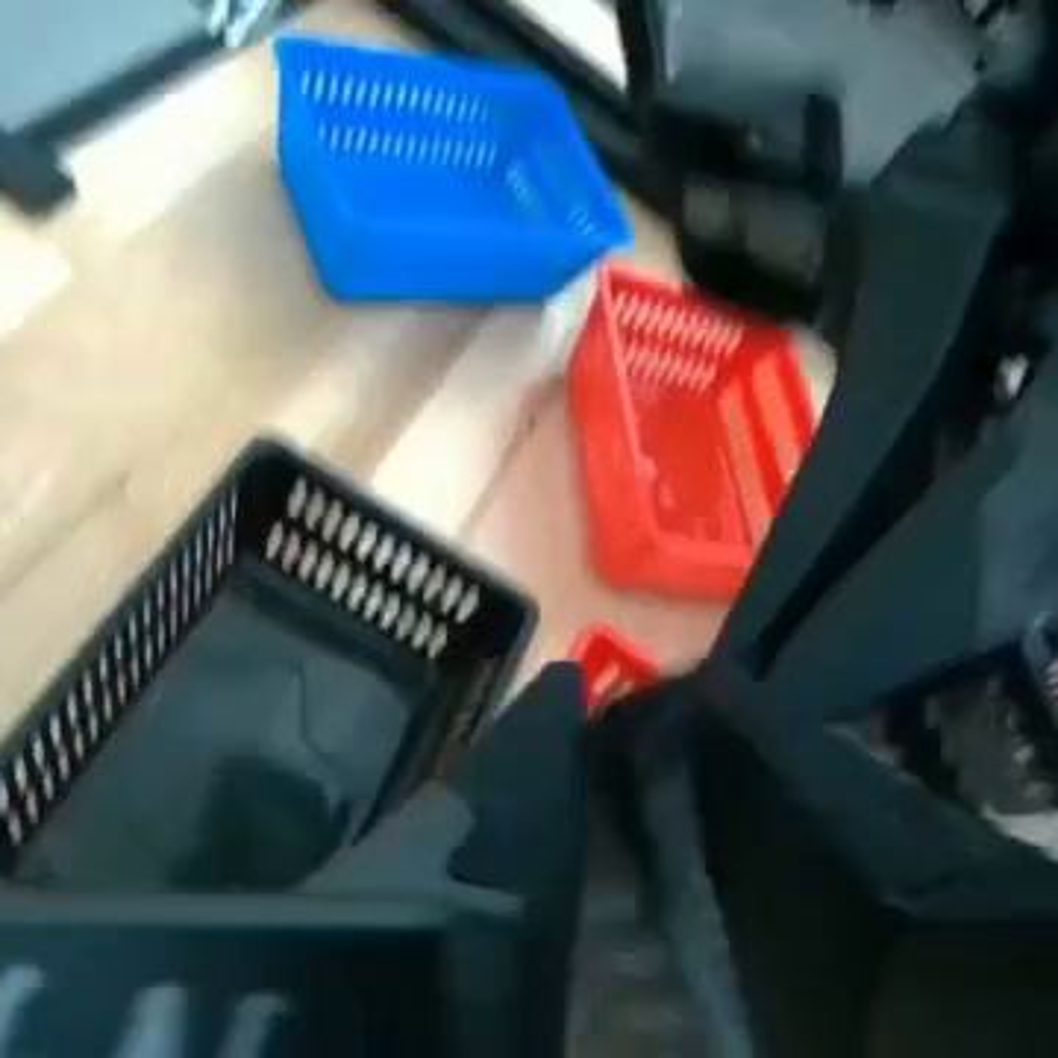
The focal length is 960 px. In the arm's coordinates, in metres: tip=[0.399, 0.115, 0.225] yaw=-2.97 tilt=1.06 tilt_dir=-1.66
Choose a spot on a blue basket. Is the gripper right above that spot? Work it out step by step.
Blue basket: pixel (445, 180)
Where the gripper would land: (257, 1017)
Gap right in the picture: about 0.020 m
Gap up in the picture: about 0.393 m
Picture right, in the arm's axes = (cos(yaw), sin(yaw)) = (cos(-2.97), sin(-2.97)) = (-0.985, -0.171)
Picture up, in the arm's axes = (-sin(yaw), cos(yaw)) = (0.171, -0.985)
Move = gap right * picture right + gap up * picture up = 0.020 * (-0.985, -0.171) + 0.393 * (0.171, -0.985) = (0.048, -0.391) m
Target = tip + move = (0.399, 0.115) + (0.048, -0.391) = (0.447, -0.276) m
Distance to move = sqrt(0.048^2 + (-0.391)^2) = 0.394 m
Lined up (within 0.02 m)? 0.394 >= 0.02, so no
